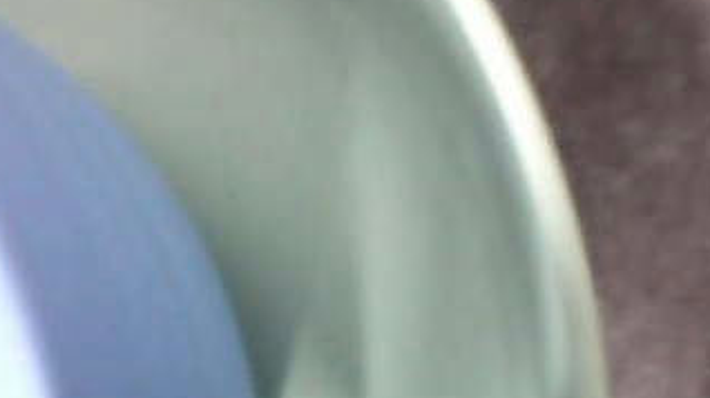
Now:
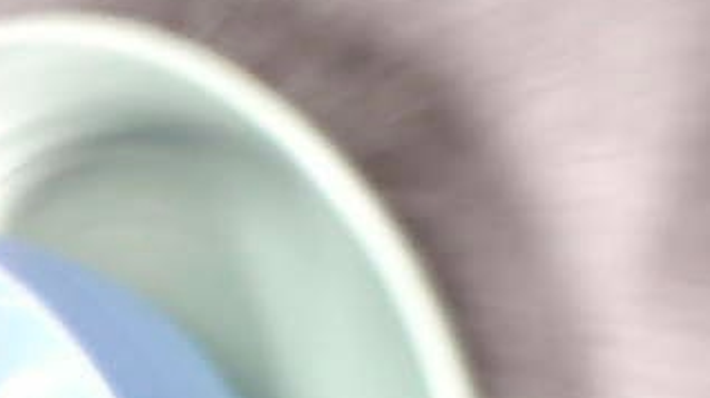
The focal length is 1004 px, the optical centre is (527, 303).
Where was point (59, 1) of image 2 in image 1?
out of view
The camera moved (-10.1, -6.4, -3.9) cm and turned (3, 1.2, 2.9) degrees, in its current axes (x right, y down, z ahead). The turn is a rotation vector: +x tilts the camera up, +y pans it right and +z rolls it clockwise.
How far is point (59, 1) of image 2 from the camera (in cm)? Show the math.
In image 1: out of view, so can't triangulate
Depth ≈ 23.8 cm
